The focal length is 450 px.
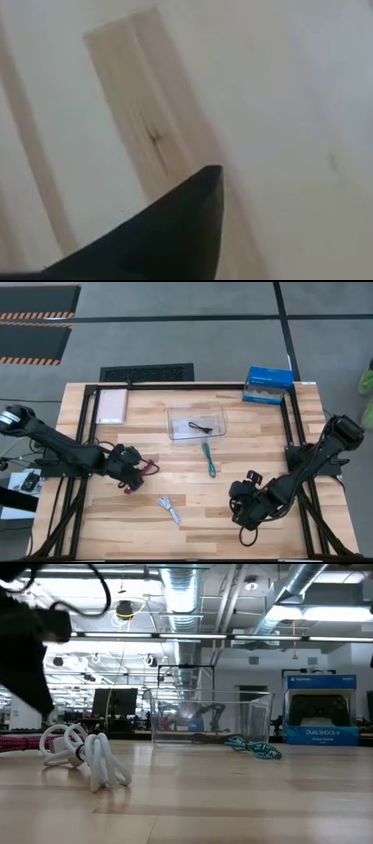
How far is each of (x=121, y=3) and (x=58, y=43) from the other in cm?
3.6

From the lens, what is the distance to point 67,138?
220mm

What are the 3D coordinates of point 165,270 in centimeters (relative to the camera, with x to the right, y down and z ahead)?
(-0.3, 1.8, 6.5)

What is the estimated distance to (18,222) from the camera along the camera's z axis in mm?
221

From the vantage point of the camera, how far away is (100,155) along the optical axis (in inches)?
8.51

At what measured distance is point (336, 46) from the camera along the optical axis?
19.9cm

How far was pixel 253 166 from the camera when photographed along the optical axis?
0.20 m

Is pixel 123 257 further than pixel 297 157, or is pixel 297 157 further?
pixel 297 157

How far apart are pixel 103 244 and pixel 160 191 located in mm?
139

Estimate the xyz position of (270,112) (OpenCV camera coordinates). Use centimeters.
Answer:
(3.9, -1.3, 20.3)

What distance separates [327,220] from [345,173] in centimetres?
2.2

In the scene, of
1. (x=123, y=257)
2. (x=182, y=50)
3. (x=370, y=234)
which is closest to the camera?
(x=123, y=257)

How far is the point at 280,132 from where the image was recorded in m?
0.20

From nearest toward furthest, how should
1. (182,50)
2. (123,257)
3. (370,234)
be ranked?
(123,257), (370,234), (182,50)

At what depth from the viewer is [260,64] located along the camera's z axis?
0.20 metres

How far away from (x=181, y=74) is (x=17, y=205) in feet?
0.31

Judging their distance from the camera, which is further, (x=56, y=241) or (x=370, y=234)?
(x=56, y=241)

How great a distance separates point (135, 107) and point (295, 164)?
7.8 centimetres

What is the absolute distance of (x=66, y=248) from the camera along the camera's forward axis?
0.711ft

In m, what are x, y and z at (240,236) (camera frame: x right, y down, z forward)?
(0.024, 0.042, 0.202)

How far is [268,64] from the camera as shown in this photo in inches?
8.05

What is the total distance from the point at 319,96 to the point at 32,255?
0.483ft

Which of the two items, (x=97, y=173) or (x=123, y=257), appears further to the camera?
(x=97, y=173)
